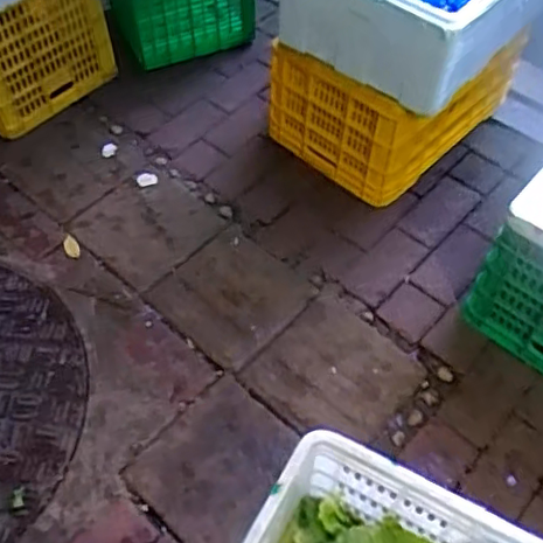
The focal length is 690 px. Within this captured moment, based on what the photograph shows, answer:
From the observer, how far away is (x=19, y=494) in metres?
1.298

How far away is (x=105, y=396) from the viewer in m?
1.417

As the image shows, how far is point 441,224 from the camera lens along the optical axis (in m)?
1.657

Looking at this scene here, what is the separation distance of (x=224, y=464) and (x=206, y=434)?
72mm

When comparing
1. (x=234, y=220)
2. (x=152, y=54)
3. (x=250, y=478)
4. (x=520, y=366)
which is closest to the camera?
(x=250, y=478)

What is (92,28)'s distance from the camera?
1.791 meters

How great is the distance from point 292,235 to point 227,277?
0.620 feet

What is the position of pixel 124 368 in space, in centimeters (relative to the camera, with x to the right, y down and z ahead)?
(-31.2, 20.5, 145.2)

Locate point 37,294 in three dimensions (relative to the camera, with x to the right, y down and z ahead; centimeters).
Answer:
(-54.1, 5.4, 156.5)

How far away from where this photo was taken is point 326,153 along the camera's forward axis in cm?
170.4

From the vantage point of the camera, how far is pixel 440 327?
4.935 feet

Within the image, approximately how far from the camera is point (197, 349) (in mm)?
1473

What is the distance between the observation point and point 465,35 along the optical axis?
1.319 meters

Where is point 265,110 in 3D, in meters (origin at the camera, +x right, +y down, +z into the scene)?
(-0.015, -0.426, 1.796)

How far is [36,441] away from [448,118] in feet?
3.888

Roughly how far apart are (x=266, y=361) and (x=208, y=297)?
0.217 meters

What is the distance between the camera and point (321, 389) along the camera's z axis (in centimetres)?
142.0

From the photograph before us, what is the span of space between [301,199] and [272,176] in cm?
9.9

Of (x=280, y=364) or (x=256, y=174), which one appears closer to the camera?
(x=280, y=364)

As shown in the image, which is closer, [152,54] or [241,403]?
[241,403]

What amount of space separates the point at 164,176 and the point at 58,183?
273 mm

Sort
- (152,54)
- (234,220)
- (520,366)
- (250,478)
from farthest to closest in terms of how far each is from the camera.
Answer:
(152,54) → (234,220) → (520,366) → (250,478)

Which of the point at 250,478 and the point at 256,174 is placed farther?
the point at 256,174
